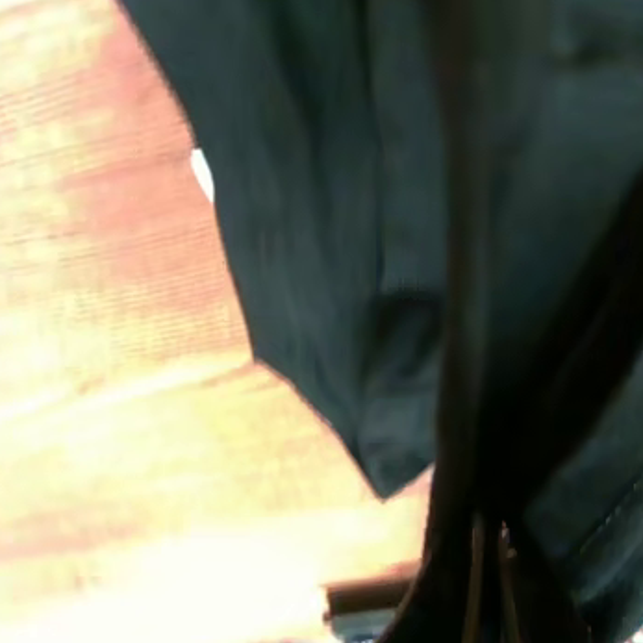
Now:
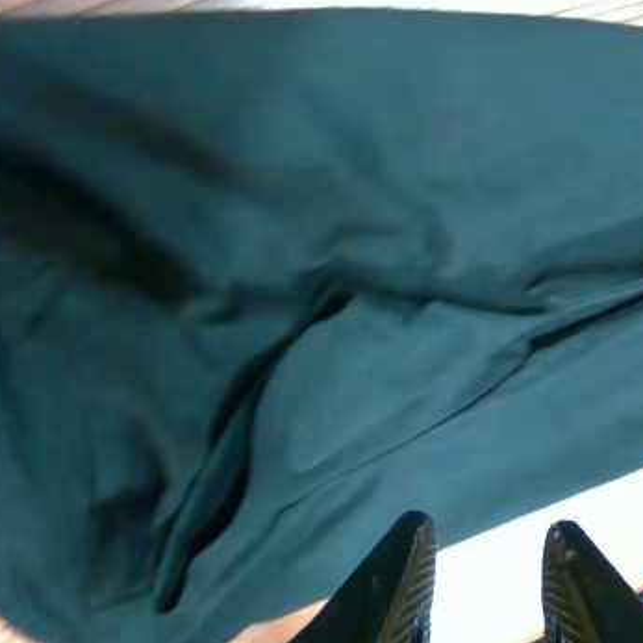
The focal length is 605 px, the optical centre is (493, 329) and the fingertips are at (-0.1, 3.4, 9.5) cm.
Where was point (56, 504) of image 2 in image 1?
[345, 288]
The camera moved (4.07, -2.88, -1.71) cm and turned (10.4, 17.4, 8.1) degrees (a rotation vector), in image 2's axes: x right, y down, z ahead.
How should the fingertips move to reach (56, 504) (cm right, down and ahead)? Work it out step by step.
Match in image 1: (345, 288)
Lens distortion: too large to triangulate
Depth ≈ 23.1 cm
Right of the camera ≈ -16.9 cm
Down from the camera ≈ 6.8 cm
From the fingertips = (right, down, depth) − fingertips = (-16.9, 6.8, 23.1) − (-0.1, 3.4, 9.5) = (-16.8, 3.4, 13.6) cm
If I closed now, would that point be between the fingertips? no
